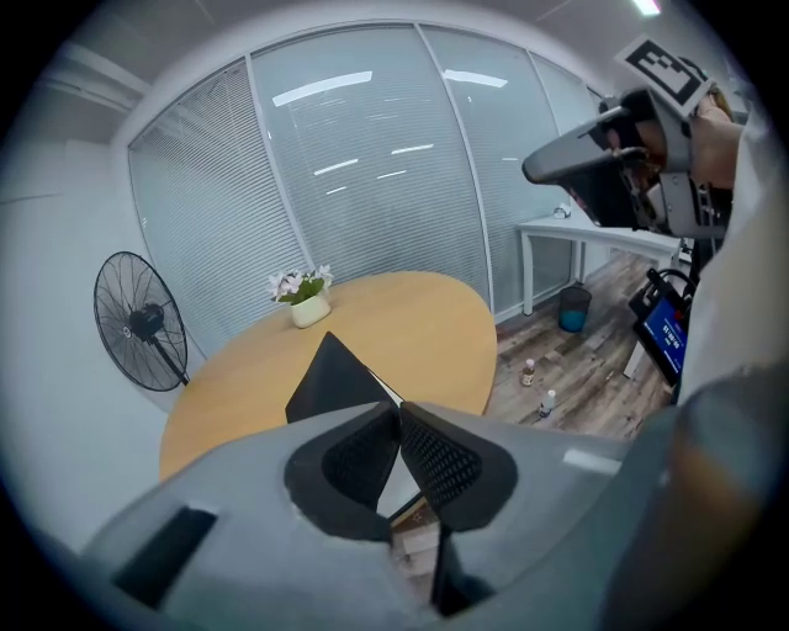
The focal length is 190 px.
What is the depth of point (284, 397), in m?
0.291
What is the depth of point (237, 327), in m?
0.994
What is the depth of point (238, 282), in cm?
90.6
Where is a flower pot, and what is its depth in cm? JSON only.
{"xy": [313, 309], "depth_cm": 56.1}
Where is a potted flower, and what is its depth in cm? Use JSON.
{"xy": [294, 287], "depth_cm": 51.9}
